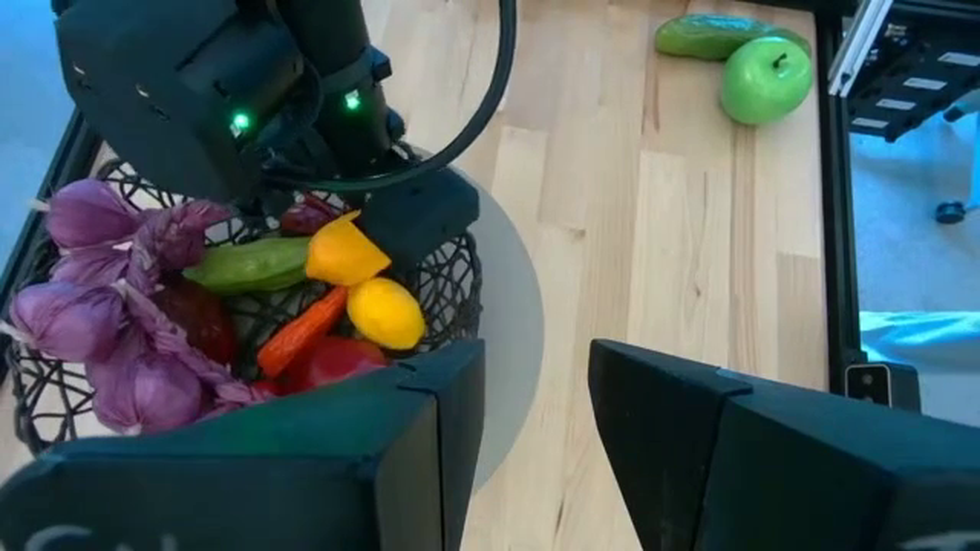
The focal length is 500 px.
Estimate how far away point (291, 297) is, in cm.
43.2
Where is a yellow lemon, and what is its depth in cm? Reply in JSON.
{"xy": [385, 311], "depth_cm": 38.6}
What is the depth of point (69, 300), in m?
0.280
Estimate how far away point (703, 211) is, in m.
0.479
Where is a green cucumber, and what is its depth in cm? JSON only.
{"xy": [253, 265], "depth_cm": 39.9}
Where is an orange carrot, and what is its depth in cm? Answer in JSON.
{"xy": [299, 335], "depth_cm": 39.4}
